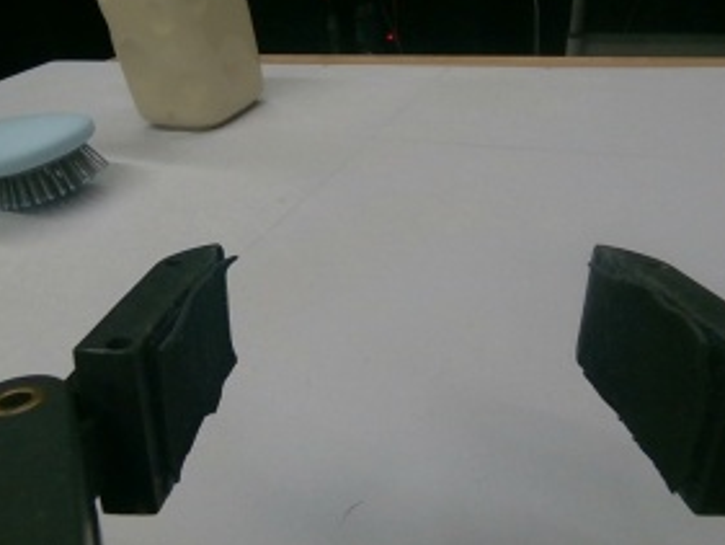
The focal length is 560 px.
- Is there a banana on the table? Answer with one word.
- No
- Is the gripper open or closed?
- The gripper is open, with a wide gap between its jaws.
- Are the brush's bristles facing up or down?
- The brush's bristles are facing down toward the table.
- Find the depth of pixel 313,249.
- 25.7 centimeters
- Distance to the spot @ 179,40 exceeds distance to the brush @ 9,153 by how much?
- 6.8 centimeters
